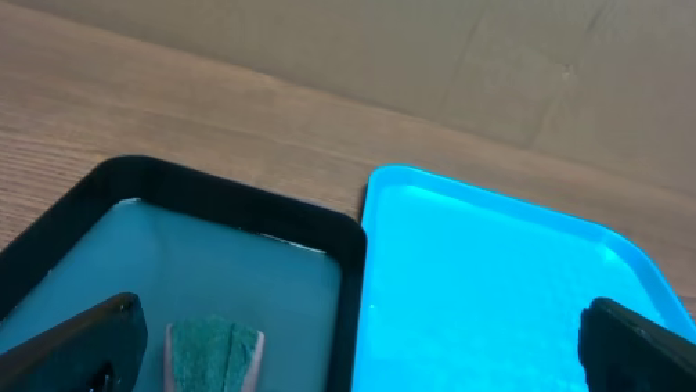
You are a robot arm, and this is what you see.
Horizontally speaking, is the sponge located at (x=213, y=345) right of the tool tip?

no

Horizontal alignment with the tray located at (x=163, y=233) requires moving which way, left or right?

left

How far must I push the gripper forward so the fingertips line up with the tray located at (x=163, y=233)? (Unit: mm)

183 mm

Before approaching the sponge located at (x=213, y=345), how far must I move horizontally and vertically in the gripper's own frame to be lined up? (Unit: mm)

left by 77 mm, then down by 114 mm

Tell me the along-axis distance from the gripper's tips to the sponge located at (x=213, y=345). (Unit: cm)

9.2 cm

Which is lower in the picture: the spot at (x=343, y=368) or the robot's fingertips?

the spot at (x=343, y=368)

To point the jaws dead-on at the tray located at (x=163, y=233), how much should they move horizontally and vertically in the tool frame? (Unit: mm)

left by 138 mm, then down by 109 mm

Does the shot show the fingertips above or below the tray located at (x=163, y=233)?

below

